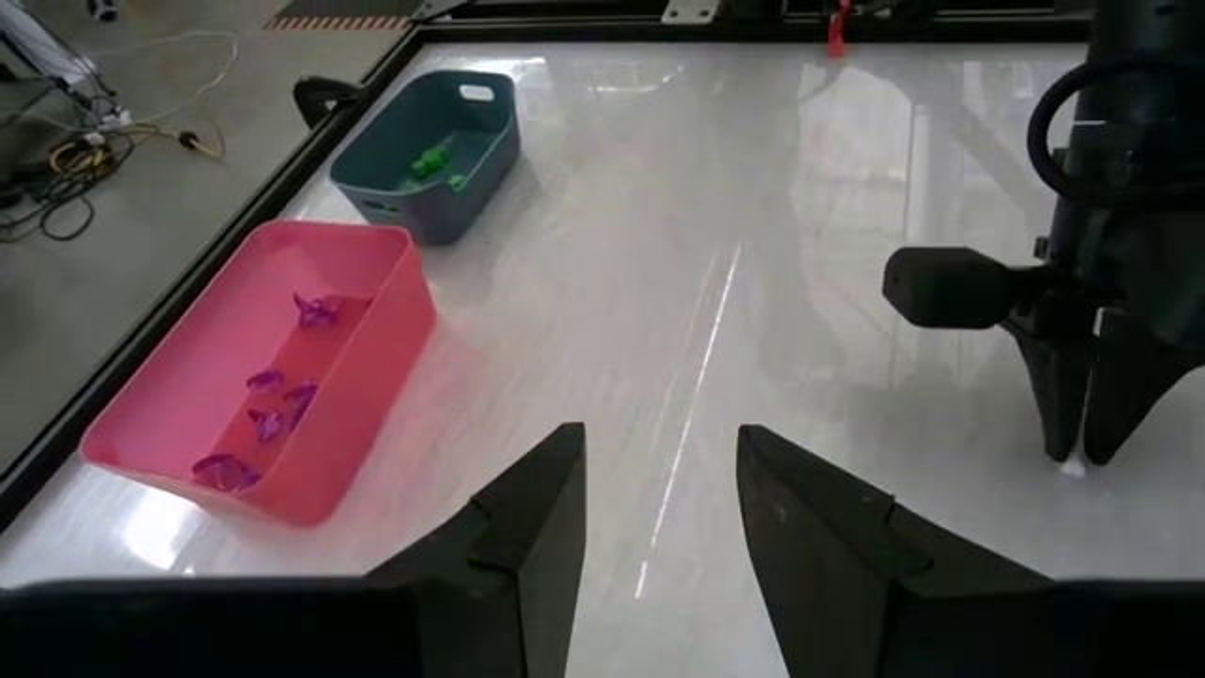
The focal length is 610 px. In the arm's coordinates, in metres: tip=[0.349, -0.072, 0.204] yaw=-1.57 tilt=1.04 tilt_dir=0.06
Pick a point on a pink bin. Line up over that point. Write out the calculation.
Pink bin: pixel (264, 377)
Where the gripper would land: below the picture
Offset right in the picture ≈ -0.265 m
Offset up in the picture ≈ 0.185 m
Picture right, in the arm's axes = (cos(yaw), sin(yaw)) = (cos(-1.57), sin(-1.57)) = (0.001, -1.000)
Picture up, in the arm's axes = (-sin(yaw), cos(yaw)) = (1.000, 0.001)
Move = offset right × picture right + offset up × picture up = -0.265 × (0.001, -1.000) + 0.185 × (1.000, 0.001) = (0.185, 0.265) m
New position = tip + move = (0.349, -0.072) + (0.185, 0.265) = (0.534, 0.193) m
Distance to move = √(0.185² + 0.265²) = 0.323 m
Lined up already (within 0.02 m)? 0.323 ≥ 0.02, so no
